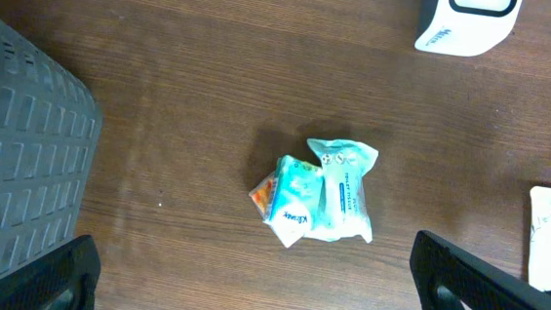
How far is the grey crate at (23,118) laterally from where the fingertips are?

Around 17 centimeters to the left.

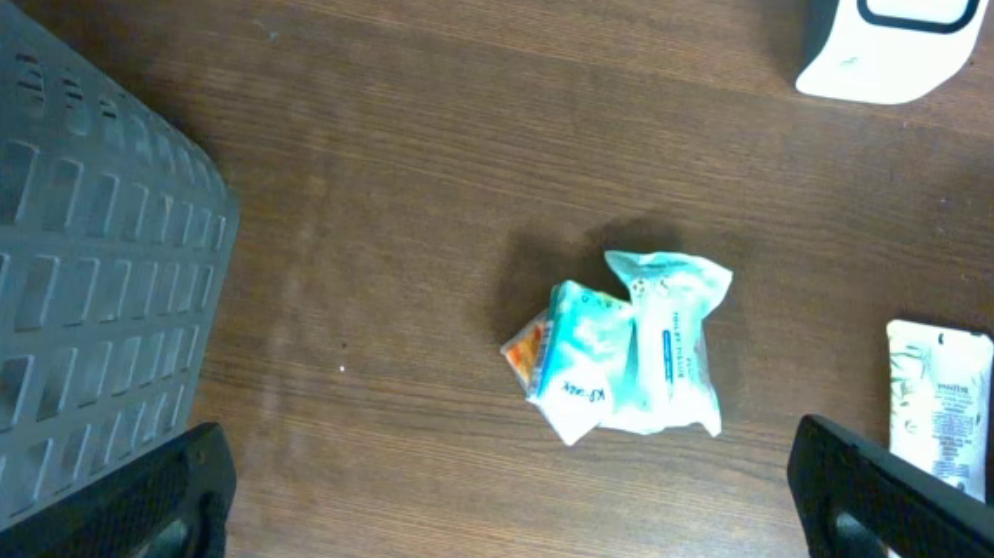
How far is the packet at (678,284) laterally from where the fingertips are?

Around 10 centimeters to the right.

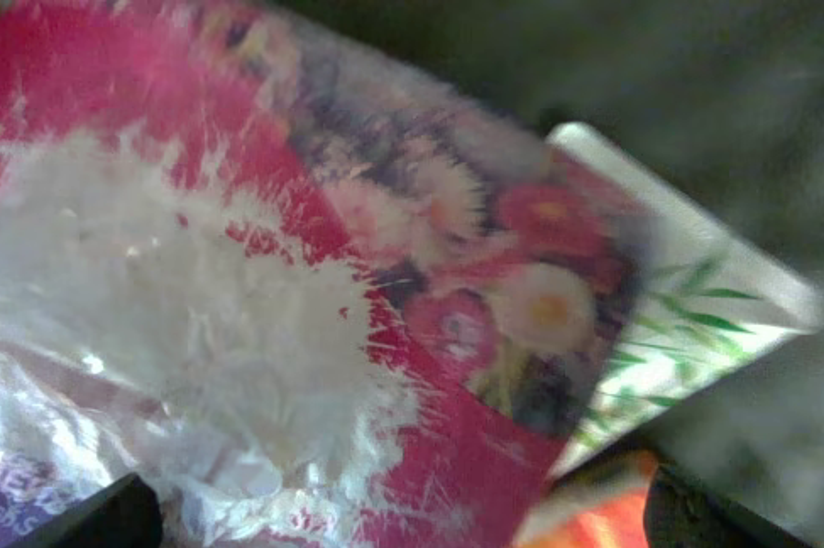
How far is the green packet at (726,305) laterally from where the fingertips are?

Around 9 centimeters to the right.

